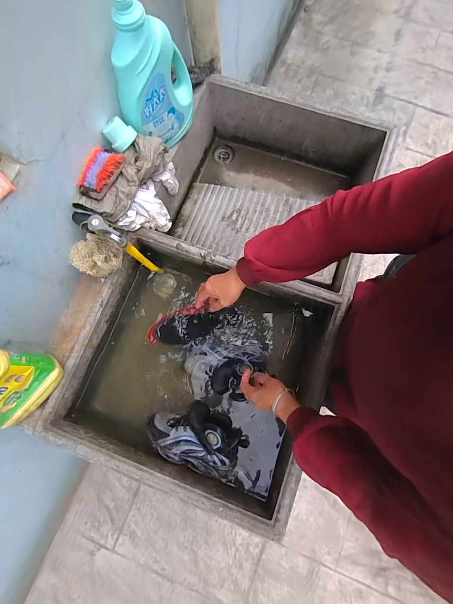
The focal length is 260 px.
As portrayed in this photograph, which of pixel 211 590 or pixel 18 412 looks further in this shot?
pixel 211 590

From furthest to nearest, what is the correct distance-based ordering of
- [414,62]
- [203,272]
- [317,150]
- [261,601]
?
[414,62] > [261,601] > [317,150] > [203,272]

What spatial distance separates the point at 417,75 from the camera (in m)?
1.524

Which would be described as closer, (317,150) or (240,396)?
(240,396)

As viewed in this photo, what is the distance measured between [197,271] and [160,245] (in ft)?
0.356

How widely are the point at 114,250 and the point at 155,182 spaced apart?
0.202m

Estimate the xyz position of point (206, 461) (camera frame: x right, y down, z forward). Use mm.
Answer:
(-44, 342, 566)

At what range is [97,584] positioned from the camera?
1050 mm

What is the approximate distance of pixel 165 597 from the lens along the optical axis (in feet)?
3.405

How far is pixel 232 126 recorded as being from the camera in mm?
802

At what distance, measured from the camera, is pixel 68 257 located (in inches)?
22.61

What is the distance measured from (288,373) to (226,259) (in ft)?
1.015

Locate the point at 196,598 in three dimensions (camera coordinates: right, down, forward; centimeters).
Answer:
(-11.8, 117.6, 104.7)

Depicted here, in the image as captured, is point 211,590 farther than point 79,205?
Yes

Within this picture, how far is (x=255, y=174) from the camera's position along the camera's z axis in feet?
2.716

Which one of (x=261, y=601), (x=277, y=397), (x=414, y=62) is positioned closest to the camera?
(x=277, y=397)

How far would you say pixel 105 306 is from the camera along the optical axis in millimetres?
603

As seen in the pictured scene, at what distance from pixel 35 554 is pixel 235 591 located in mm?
771

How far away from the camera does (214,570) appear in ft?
3.508

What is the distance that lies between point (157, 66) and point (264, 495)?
2.890 ft

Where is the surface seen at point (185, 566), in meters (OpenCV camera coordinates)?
(-0.167, 1.075, 1.074)

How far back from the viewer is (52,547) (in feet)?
3.387

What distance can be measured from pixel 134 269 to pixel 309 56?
1828 mm
